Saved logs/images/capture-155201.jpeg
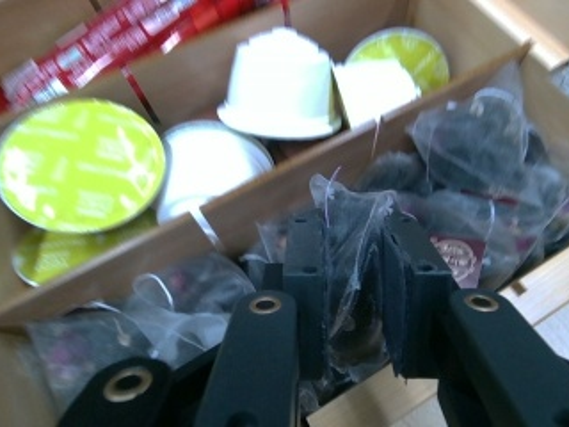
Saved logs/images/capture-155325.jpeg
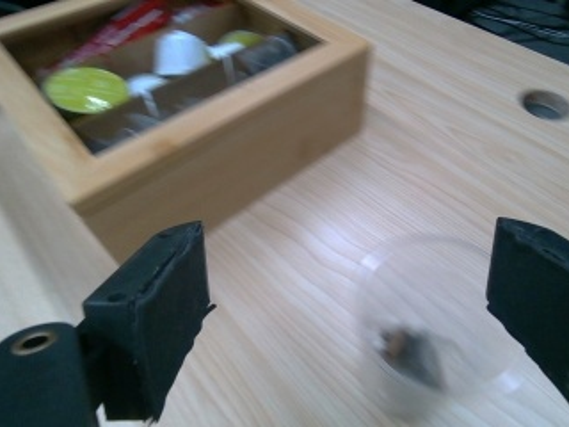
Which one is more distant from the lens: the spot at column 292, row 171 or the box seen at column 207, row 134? Looks like the spot at column 292, row 171.
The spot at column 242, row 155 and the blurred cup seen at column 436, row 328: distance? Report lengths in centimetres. Around 17.0 centimetres, point to point.
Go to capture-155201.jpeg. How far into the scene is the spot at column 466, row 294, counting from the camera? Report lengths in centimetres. Looks like 6.8 centimetres.
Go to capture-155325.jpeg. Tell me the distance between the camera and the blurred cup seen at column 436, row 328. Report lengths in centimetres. Close to 23.8 centimetres.
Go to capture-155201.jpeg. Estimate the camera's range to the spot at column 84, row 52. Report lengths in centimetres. 18.4 centimetres, roughly.
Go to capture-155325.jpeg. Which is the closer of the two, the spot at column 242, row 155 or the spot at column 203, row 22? Pretty sure it's the spot at column 242, row 155.
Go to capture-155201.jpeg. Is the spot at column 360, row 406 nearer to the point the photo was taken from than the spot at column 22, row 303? Yep.
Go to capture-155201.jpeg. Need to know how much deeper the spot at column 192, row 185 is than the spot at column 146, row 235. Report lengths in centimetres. That's about 2.1 centimetres.
